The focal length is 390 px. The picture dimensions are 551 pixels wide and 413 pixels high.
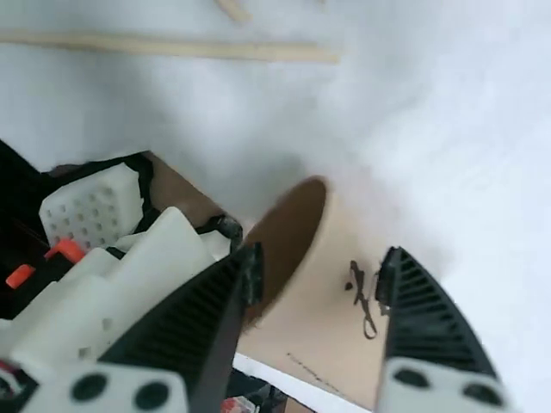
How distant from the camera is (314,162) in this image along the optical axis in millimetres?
164

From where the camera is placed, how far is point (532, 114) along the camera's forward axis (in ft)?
0.438

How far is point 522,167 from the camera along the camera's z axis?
14.4 cm

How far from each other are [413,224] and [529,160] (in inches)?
1.91

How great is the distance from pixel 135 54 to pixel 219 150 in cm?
5.0

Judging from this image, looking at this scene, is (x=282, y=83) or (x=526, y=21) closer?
(x=526, y=21)

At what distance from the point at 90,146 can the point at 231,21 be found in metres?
0.097

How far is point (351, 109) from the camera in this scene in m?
0.148

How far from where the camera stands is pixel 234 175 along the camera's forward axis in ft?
0.584

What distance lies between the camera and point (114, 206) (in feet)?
0.601

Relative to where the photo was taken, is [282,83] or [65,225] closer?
[282,83]

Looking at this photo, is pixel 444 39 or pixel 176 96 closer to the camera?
pixel 444 39

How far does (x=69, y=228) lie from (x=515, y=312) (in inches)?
8.61

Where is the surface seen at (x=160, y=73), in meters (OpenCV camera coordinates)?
(-0.050, -0.055, 0.160)

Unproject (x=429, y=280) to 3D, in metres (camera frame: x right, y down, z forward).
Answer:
(0.041, 0.021, 0.110)

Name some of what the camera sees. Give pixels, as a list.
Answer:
- paper cup [343, 284]

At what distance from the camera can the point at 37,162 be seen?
0.204m

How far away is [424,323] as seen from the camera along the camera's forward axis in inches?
3.68
